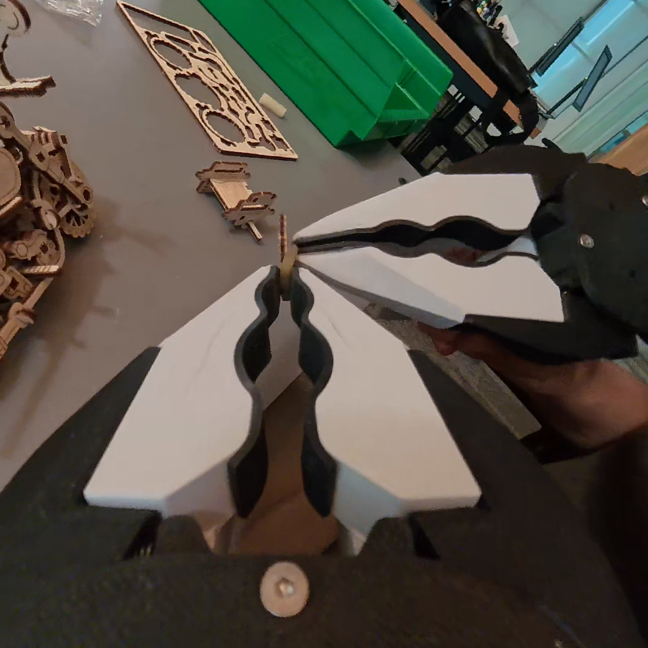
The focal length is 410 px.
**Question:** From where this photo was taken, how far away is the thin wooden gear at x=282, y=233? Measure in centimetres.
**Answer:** ~15.1 centimetres

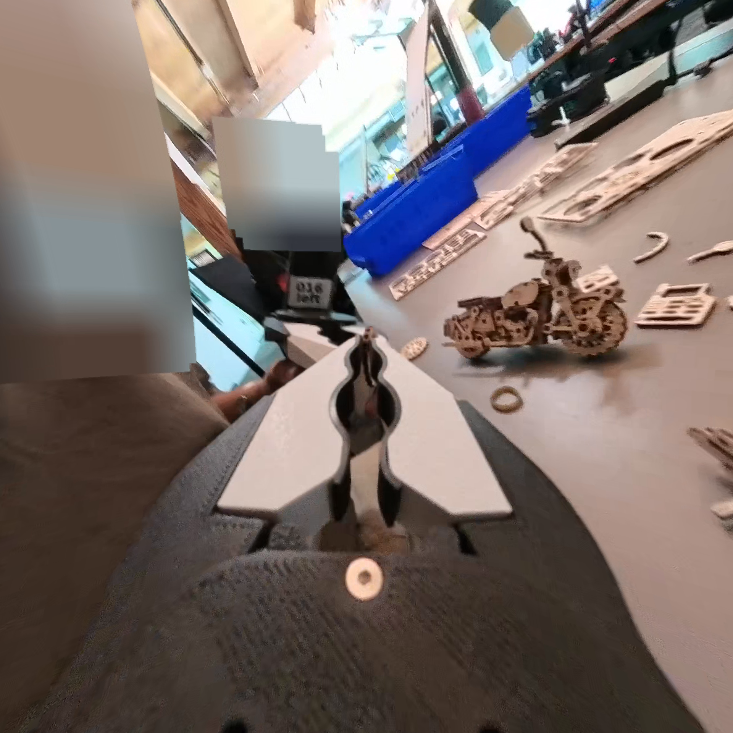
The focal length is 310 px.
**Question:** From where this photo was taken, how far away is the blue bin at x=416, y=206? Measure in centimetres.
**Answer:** ~63.3 centimetres

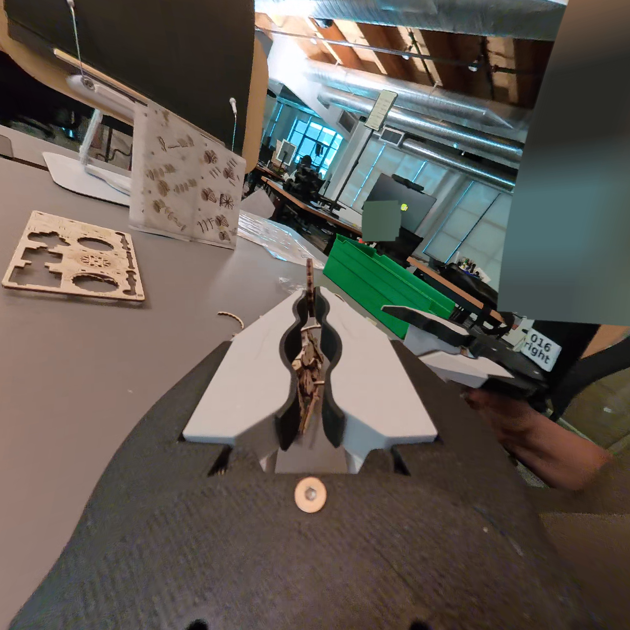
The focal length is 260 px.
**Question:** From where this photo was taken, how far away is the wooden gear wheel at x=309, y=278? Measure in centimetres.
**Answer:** ~14.6 centimetres

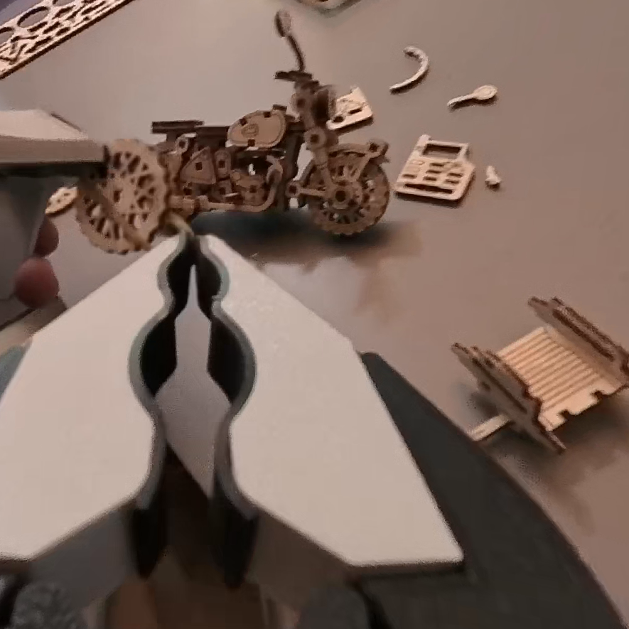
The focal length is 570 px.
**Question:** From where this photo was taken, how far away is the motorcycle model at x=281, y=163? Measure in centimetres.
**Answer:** ~24.3 centimetres

